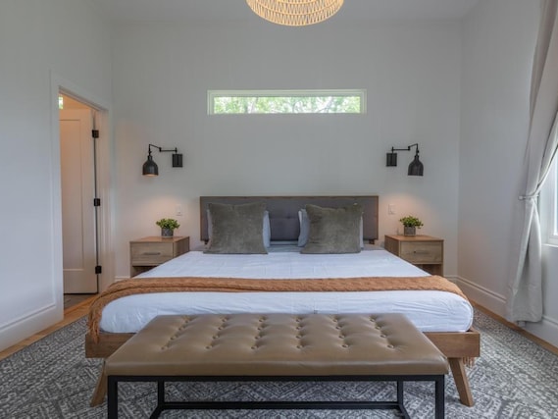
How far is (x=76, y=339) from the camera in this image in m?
2.59

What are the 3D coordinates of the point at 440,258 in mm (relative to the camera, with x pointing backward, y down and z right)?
(-3322, 515, 1702)

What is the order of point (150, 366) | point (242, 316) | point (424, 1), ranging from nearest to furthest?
point (150, 366), point (242, 316), point (424, 1)

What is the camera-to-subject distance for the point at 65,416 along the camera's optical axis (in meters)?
1.66

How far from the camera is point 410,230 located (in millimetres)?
3601

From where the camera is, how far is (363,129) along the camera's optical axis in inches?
150

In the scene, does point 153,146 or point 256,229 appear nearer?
point 256,229

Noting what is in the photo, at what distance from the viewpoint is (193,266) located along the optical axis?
2.49 m

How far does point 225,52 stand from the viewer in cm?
384

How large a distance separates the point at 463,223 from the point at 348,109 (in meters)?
1.91

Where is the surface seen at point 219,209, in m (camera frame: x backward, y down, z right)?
(-3.21, 0.00, -0.59)

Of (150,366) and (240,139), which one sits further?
(240,139)

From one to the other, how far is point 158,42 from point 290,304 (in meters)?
3.59

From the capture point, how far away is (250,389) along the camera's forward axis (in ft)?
6.10

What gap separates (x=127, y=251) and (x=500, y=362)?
3.84 m

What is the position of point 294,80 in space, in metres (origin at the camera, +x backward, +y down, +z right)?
(-3.82, -1.52, 0.19)

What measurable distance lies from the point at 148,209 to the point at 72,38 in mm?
1886

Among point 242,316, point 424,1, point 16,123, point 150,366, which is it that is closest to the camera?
point 150,366

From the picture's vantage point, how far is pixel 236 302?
69.9 inches

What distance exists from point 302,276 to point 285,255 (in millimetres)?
788

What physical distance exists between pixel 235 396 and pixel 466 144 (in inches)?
138

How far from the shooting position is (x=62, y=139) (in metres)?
3.77

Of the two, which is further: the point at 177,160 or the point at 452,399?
the point at 177,160
